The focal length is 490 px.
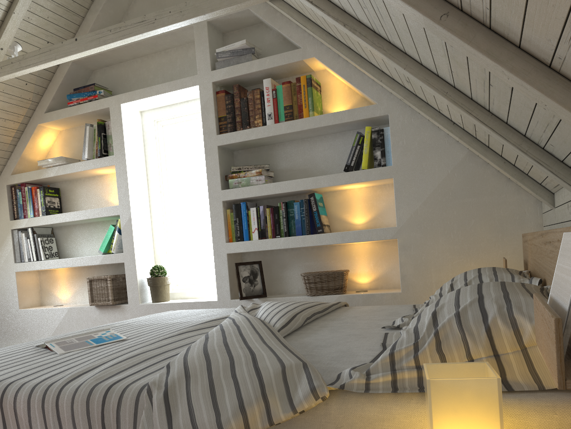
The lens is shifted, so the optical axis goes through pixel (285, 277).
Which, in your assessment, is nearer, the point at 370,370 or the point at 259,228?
the point at 370,370

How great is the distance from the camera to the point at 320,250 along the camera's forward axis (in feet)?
9.80

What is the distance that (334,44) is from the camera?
2.17m

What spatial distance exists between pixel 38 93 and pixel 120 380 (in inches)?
123

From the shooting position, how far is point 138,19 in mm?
2493

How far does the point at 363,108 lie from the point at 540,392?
2.13 metres

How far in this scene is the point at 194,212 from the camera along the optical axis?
349 centimetres

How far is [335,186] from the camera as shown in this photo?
273cm

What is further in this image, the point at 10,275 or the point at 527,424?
the point at 10,275

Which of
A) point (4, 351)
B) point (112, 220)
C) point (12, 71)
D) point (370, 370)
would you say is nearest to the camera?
point (370, 370)

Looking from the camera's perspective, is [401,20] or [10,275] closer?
[401,20]

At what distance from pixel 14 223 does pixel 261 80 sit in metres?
2.16

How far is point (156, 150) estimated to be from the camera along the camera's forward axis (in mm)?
3472

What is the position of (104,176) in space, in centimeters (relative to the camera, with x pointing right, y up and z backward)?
(-132, 74, -357)

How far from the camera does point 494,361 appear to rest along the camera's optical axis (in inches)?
33.0

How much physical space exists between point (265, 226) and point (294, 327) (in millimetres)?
1440

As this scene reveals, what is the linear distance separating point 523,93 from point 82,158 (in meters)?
3.14

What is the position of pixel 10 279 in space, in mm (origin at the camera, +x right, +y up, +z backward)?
(-2090, -9, -3732)

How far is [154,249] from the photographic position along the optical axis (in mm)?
3454

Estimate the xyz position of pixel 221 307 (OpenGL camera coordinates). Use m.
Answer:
(-0.40, -0.18, -3.05)

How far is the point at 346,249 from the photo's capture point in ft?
9.60

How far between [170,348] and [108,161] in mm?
2318

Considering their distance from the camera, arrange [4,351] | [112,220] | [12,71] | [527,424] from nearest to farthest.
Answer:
1. [527,424]
2. [4,351]
3. [12,71]
4. [112,220]
